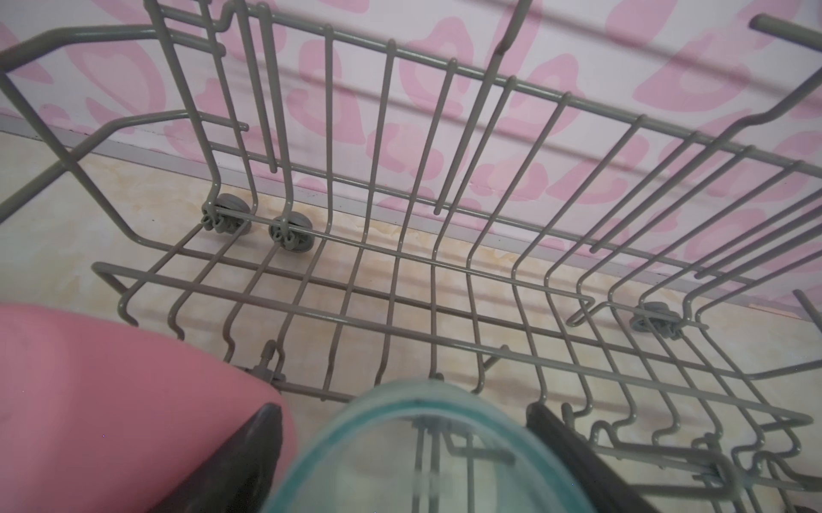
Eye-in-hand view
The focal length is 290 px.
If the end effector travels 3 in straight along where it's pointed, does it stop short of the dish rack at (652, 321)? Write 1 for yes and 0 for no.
1
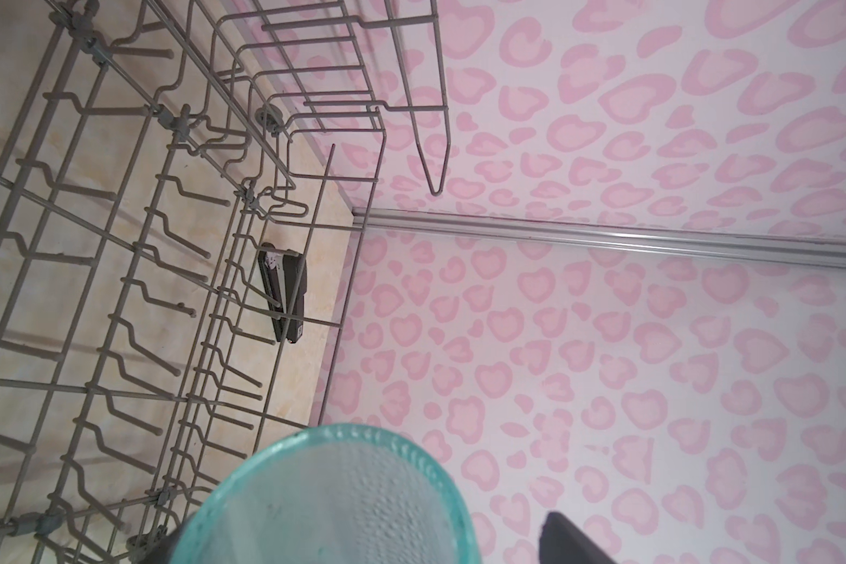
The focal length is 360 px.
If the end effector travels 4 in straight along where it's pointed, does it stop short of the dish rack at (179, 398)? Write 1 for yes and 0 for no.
1
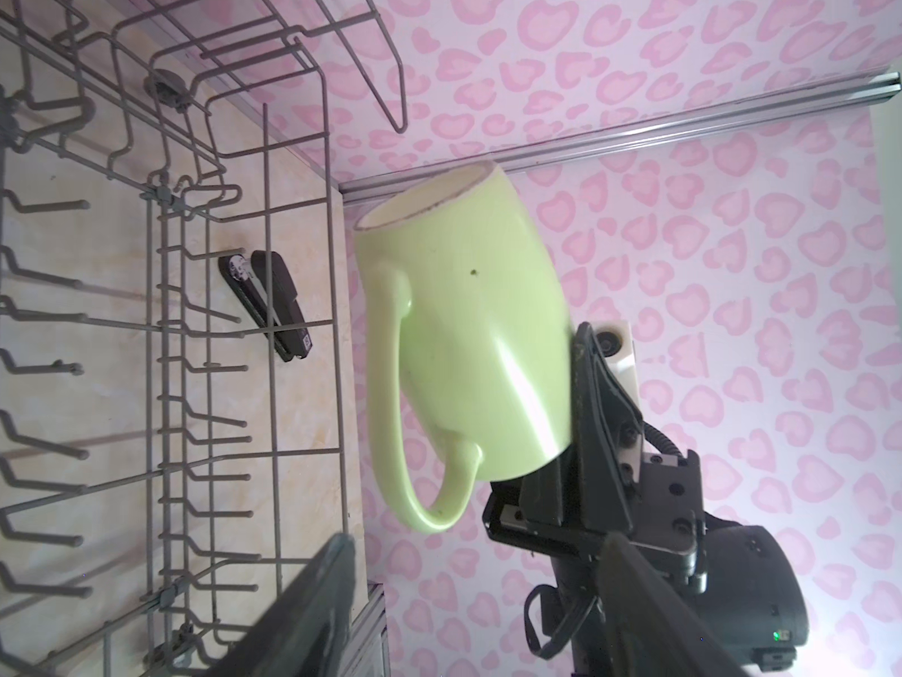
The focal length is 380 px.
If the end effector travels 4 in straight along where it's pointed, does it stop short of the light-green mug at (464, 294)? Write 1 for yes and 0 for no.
0
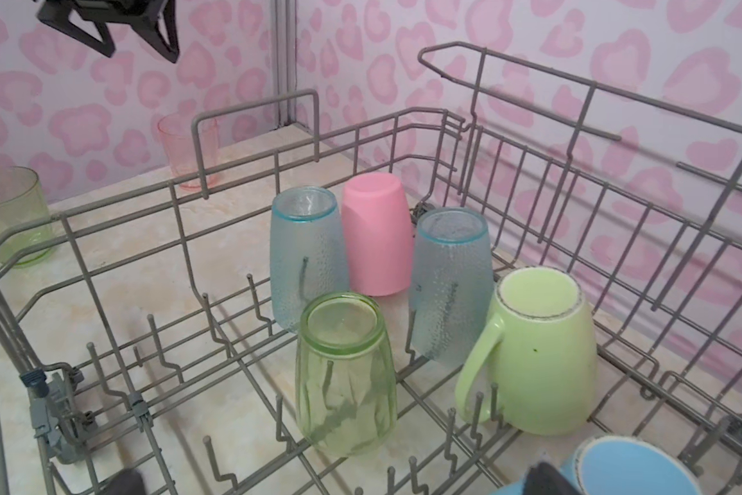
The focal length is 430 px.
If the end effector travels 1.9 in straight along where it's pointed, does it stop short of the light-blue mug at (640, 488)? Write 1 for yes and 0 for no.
1
